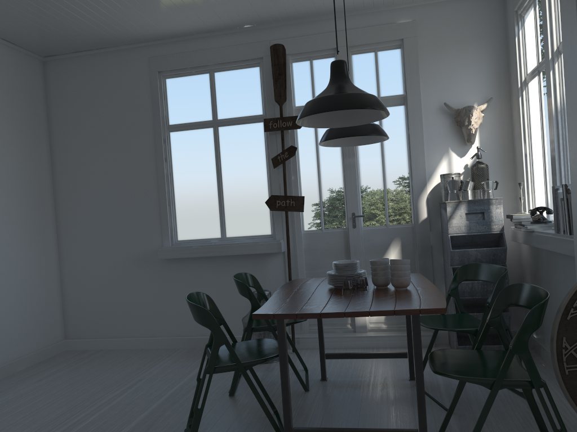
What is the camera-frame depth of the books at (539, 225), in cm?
427.1
